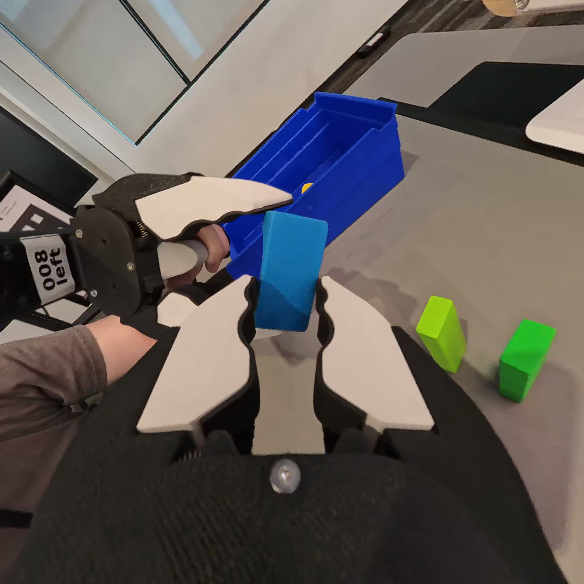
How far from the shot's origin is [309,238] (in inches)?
5.20

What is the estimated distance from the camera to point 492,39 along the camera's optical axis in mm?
416

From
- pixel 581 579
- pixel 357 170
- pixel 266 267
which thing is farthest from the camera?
pixel 357 170

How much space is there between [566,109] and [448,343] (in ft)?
1.034

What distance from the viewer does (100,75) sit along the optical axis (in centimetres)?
203.3

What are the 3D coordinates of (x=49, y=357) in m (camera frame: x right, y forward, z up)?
(-0.341, 0.367, -0.092)

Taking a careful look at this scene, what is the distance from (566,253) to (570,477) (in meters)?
0.176

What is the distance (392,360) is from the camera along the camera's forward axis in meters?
0.081

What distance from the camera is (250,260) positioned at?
353mm

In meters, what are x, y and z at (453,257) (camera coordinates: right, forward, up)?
(0.175, 0.285, 0.037)

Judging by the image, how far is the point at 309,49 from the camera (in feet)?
7.539

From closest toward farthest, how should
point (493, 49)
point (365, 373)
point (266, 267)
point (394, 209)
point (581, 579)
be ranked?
point (365, 373) < point (266, 267) < point (581, 579) < point (394, 209) < point (493, 49)

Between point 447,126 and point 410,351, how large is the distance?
1.433ft

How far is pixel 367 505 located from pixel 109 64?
3.009 metres

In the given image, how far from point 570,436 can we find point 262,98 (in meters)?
2.954

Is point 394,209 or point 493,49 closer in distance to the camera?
point 394,209

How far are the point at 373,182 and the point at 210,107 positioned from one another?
261.4cm

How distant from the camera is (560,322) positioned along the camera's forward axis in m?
0.212

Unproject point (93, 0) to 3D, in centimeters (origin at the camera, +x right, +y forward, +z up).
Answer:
(-136.3, 180.1, 200.8)

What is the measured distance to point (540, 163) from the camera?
0.281 meters

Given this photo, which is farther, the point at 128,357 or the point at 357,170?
the point at 128,357

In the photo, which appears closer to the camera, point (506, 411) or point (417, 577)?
point (417, 577)

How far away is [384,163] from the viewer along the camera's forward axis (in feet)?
1.135
